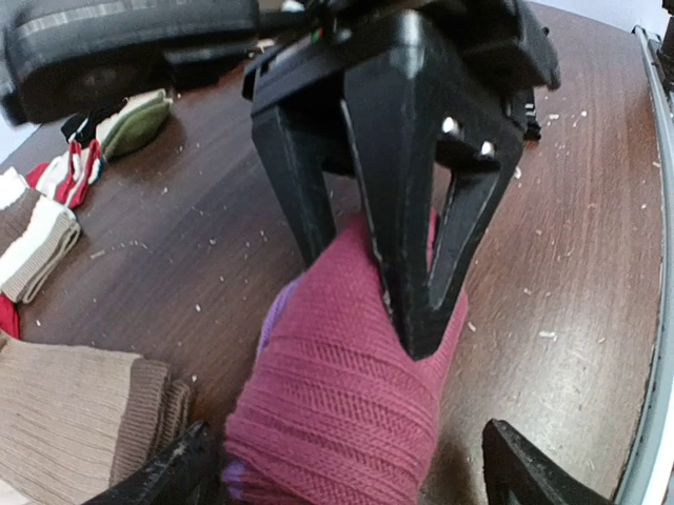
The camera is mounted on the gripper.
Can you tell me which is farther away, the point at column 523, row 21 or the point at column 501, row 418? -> The point at column 501, row 418
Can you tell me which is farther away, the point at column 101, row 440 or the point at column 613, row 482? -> The point at column 101, row 440
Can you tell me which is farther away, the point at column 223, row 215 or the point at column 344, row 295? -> The point at column 223, row 215
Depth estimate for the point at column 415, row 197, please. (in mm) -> 79 millimetres
